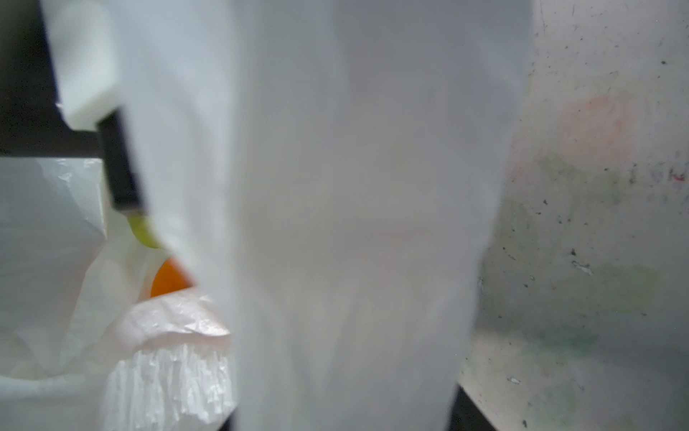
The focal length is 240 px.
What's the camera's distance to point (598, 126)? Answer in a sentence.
The z-distance from the camera to point (598, 126) is 162 millimetres.

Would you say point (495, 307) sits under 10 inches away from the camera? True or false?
True

